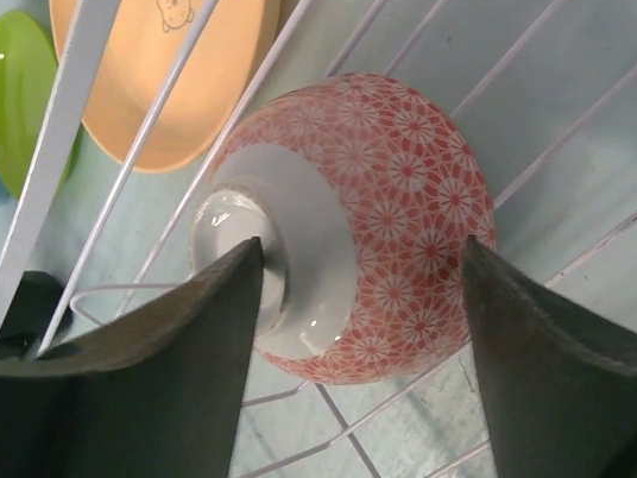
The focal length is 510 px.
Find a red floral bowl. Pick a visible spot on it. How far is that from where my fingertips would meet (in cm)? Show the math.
Where the fingertips would meet: pixel (362, 251), depth ≈ 14.9 cm
Red floral bowl: pixel (383, 217), depth ≈ 13.9 cm
Forward = object depth - fingertip depth = 13.9 - 14.9 = -1.0 cm
Right of the fingertips ≈ 0.6 cm
Down from the fingertips ≈ -1.0 cm
Distance = sqrt(forward^2 + right^2 + down^2) = sqrt((-1.0)^2 + 0.6^2 + (-1.0)^2) = 1.5 cm
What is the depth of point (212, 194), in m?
0.155
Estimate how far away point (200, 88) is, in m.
0.276
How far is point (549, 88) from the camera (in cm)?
17.5
